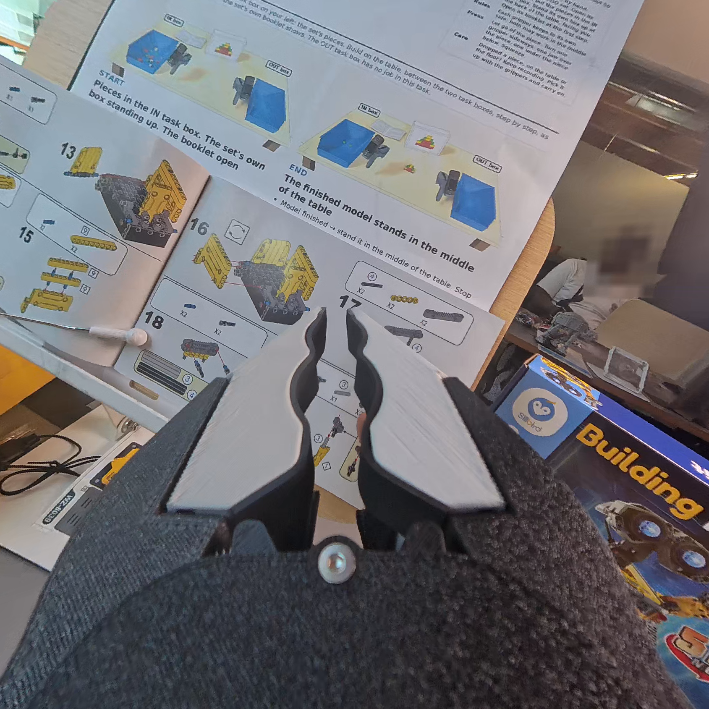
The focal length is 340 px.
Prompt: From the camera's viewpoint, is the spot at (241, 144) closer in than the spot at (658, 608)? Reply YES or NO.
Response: YES

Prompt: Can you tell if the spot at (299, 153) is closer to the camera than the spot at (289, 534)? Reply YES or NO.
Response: YES

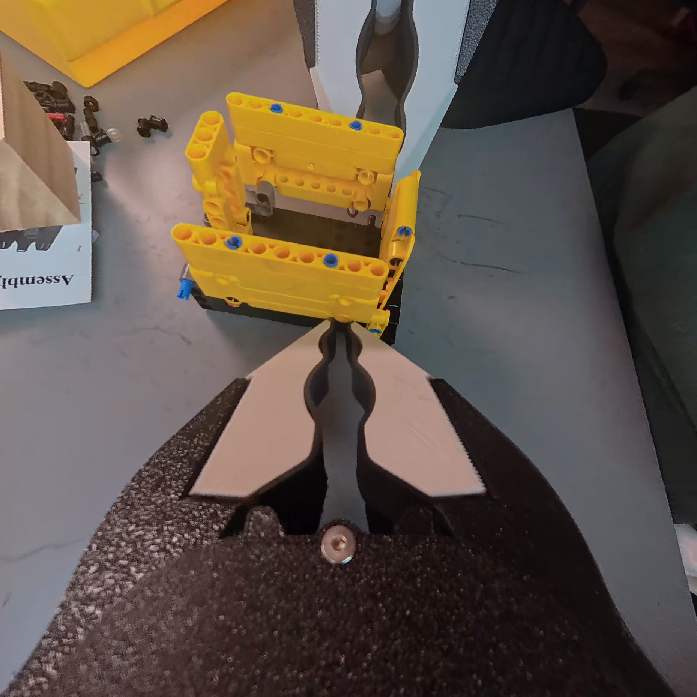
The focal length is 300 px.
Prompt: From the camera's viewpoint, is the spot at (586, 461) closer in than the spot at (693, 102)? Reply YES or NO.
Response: YES

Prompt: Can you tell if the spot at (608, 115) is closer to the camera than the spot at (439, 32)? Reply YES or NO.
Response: NO

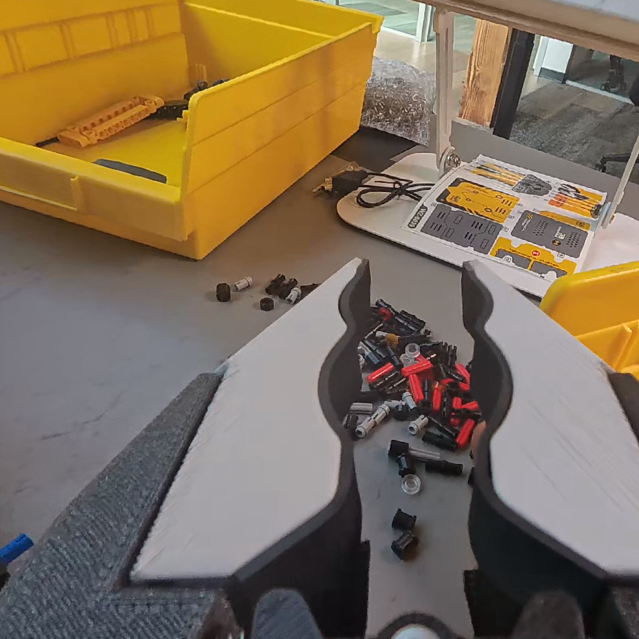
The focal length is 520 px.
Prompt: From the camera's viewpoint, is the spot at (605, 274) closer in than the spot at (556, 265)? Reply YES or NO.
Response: YES

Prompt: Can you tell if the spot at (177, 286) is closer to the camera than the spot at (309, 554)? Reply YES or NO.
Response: NO

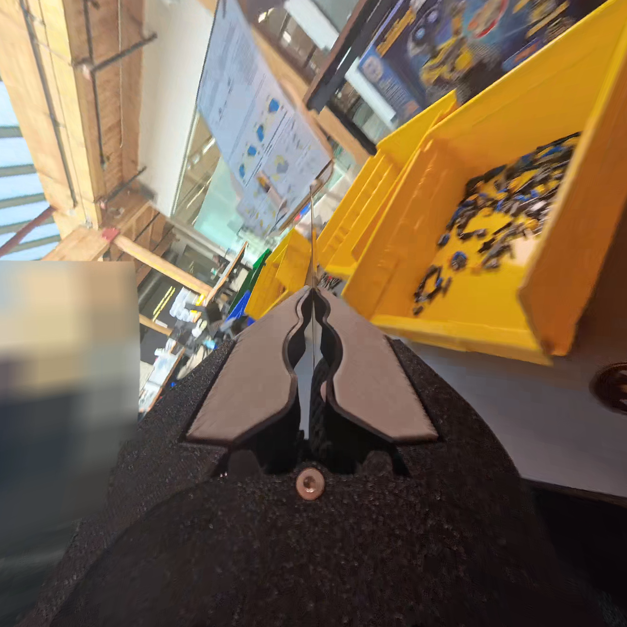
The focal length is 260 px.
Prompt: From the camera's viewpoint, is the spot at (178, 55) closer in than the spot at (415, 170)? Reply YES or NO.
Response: NO

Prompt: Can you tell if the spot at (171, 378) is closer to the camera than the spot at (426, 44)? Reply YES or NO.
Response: NO

